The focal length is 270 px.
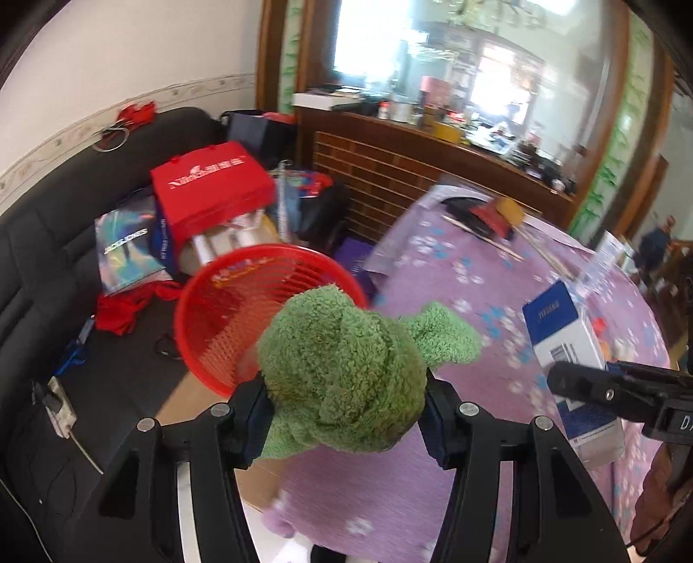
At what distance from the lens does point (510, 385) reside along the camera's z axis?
27.3cm

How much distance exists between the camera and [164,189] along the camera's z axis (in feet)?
2.11

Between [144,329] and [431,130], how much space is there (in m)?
1.18

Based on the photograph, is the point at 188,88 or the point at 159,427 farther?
the point at 188,88

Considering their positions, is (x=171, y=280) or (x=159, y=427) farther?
(x=171, y=280)

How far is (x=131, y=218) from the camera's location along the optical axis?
0.61 meters

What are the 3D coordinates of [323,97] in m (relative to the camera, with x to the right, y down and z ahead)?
(-0.086, -0.758, 0.856)

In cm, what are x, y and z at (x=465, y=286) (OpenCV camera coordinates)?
(18.8, -0.4, 38.7)

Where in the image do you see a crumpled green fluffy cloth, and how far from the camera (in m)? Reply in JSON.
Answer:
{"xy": [341, 368], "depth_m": 0.077}

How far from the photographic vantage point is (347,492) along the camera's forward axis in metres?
0.18

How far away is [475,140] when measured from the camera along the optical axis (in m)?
0.78

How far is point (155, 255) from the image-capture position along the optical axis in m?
0.64

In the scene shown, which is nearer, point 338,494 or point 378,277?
point 338,494

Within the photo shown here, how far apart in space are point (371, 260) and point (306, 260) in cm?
37.6

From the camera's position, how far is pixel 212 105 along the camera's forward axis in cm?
102.8

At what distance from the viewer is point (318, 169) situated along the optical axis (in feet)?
3.77

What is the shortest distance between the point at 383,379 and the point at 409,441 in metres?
0.19

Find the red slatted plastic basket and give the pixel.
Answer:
[243,312]

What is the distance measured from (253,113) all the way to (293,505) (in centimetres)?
136.1
